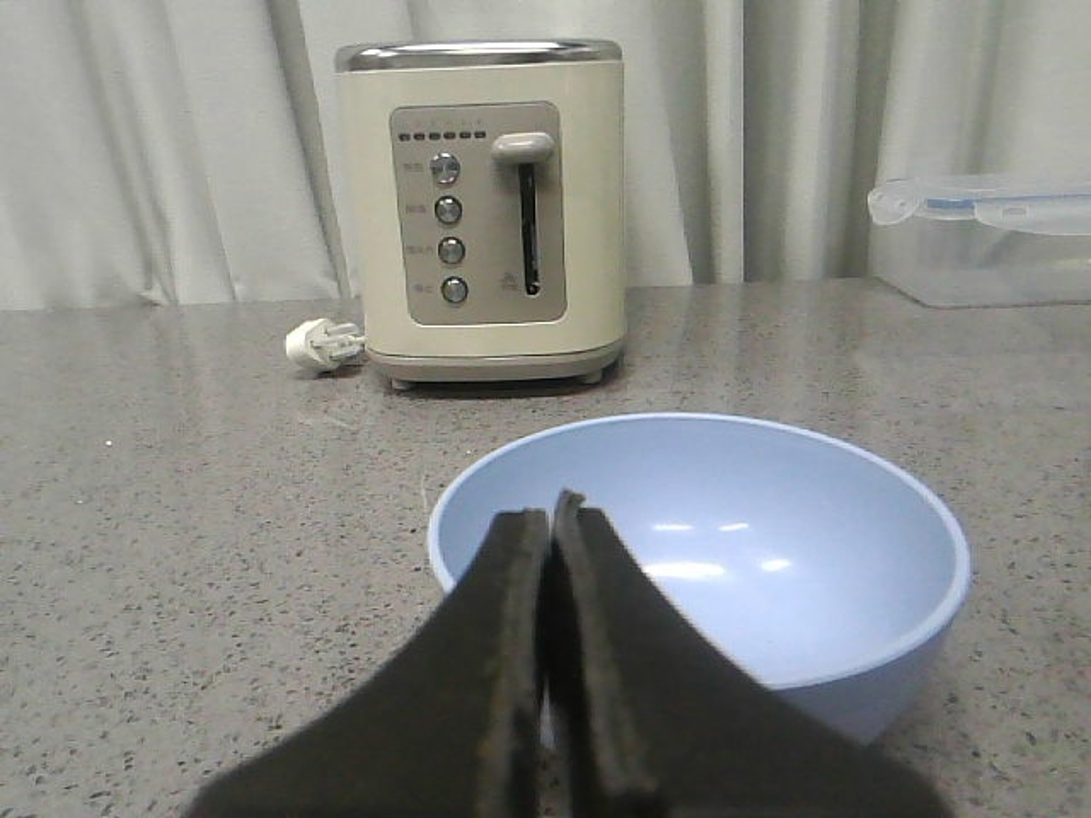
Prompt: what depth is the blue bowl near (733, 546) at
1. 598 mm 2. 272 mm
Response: 2

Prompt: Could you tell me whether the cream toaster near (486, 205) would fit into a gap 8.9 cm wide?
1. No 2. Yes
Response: 1

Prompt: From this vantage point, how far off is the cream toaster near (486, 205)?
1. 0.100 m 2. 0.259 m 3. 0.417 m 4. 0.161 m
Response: 3

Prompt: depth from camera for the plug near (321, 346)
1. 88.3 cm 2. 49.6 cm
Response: 2

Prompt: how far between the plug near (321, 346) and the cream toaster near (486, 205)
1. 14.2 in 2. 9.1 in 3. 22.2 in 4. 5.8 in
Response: 4

